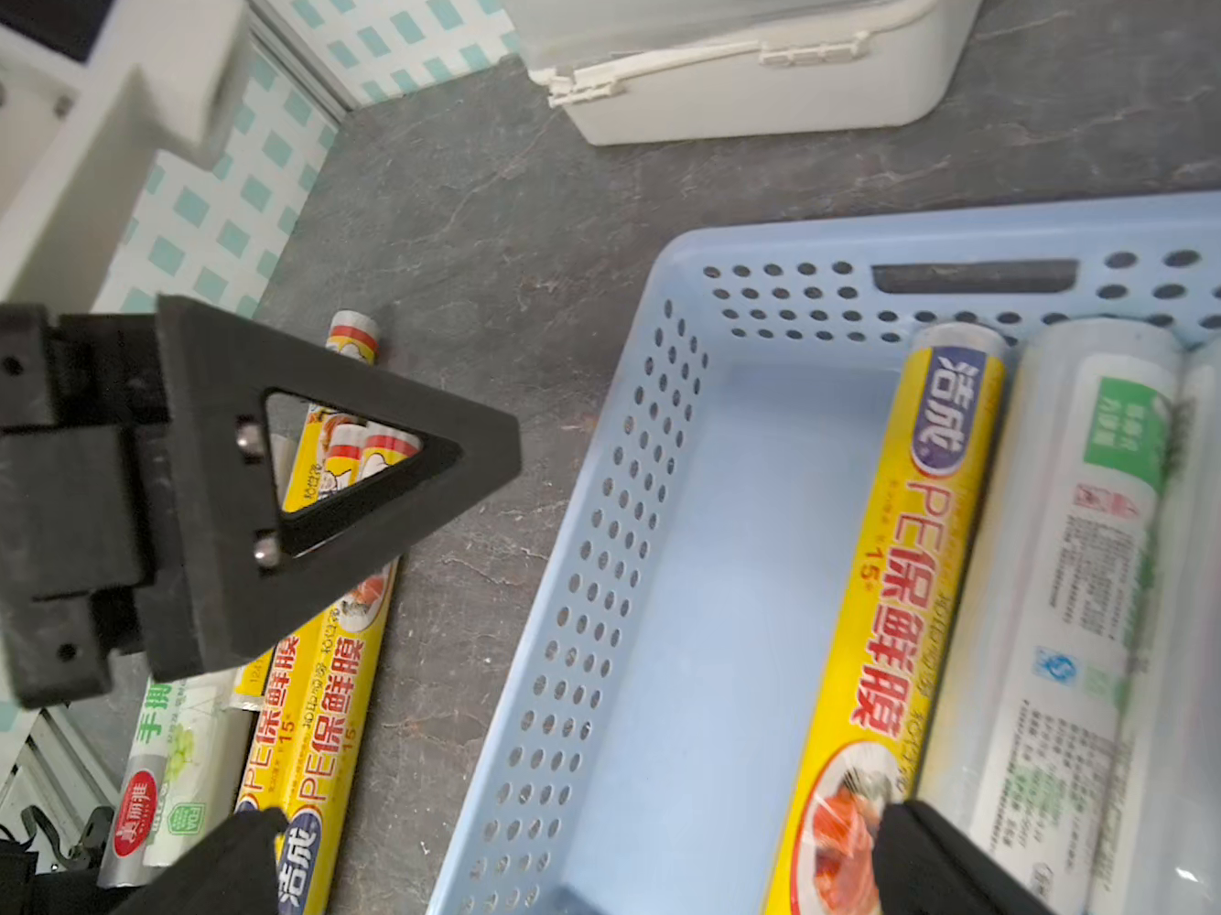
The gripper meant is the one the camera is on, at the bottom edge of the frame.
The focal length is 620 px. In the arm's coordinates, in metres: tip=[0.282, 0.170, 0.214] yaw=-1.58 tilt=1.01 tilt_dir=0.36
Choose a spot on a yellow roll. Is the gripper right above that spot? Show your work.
Yellow roll: at (906, 639)
Going straight down, the gripper lands at: (807, 842)
Offset right in the picture ≈ 0.046 m
Offset up in the picture ≈ 0.063 m
Picture right, in the arm's axes = (cos(yaw), sin(yaw)) = (cos(-1.58), sin(-1.58)) = (-0.009, -1.000)
Picture up, in the arm's axes = (-sin(yaw), cos(yaw)) = (1.000, -0.009)
Move = offset right * picture right + offset up * picture up = 0.046 * (-0.009, -1.000) + 0.063 * (1.000, -0.009) = (0.063, -0.047) m
New position = tip + move = (0.282, 0.170) + (0.063, -0.047) = (0.345, 0.123) m
Distance to move = sqrt(0.063^2 + (-0.047)^2) = 0.079 m
Lined up (within 0.02 m)? 0.079 >= 0.02, so no
